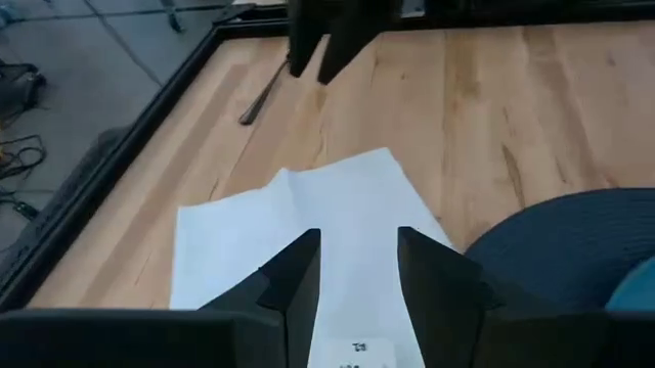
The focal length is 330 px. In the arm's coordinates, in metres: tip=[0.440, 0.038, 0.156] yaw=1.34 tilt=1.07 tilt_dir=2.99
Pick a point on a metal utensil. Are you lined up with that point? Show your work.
Metal utensil: at (261, 97)
Going straight down, the gripper lands at: (379, 358)
Offset right in the image ≈ -0.126 m
Offset up in the image ≈ 0.325 m
Image right, in the arm's axes = (cos(yaw), sin(yaw)) = (cos(1.34), sin(1.34)) = (0.229, 0.973)
Image up, in the arm's axes = (-sin(yaw), cos(yaw)) = (-0.973, 0.229)
Move = offset right × image right + offset up × image up = -0.126 × (0.229, 0.973) + 0.325 × (-0.973, 0.229) = (-0.345, -0.048) m
Goal = tip + move = (0.440, 0.038) + (-0.345, -0.048) = (0.095, -0.010) m
Length of the move = √((-0.345)² + (-0.048)²) = 0.348 m
Lined up (within 0.02 m)? 0.348 ≥ 0.02, so no
